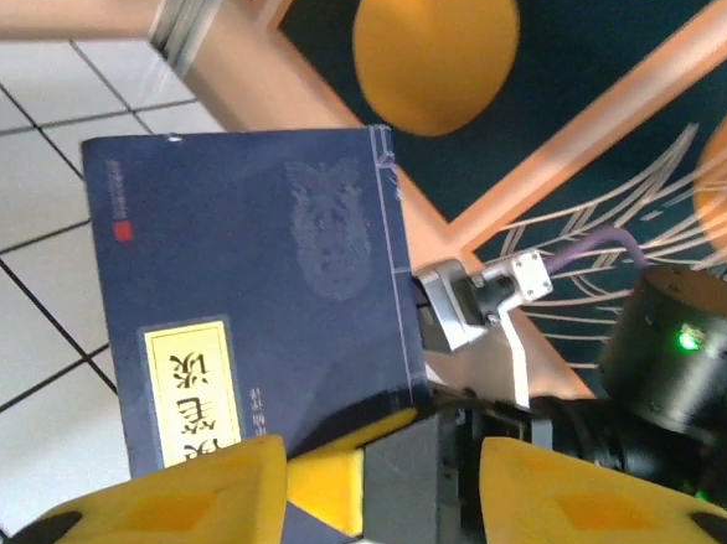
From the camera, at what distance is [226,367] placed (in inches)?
7.85

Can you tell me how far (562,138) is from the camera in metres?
0.49

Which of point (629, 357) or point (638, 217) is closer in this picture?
point (629, 357)

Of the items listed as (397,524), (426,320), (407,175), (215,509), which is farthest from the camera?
(407,175)

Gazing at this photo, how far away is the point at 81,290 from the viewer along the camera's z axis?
0.38 metres

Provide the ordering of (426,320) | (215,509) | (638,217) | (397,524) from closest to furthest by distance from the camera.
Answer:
(215,509) → (397,524) → (426,320) → (638,217)

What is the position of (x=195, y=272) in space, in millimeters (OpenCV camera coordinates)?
(-67, 0, 196)

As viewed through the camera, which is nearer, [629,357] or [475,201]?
[629,357]

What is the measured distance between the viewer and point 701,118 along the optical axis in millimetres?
428

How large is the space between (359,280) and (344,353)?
3.3 centimetres

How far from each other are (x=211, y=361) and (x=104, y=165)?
0.09m

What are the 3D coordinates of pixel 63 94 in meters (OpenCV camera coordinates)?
(-0.287, -0.170, 0.476)

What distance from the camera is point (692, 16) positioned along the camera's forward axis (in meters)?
0.41

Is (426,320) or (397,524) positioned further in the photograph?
(426,320)

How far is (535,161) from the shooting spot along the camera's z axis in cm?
50.6

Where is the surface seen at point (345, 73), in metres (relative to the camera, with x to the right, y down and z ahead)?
(-0.020, -0.227, 0.566)

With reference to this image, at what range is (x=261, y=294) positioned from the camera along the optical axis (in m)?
0.20

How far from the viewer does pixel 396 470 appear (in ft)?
0.64

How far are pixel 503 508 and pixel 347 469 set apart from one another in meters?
0.12

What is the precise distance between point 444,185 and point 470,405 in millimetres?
383

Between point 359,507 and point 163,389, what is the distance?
90mm

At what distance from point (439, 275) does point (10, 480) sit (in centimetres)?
28.7

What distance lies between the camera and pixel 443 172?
0.56 m
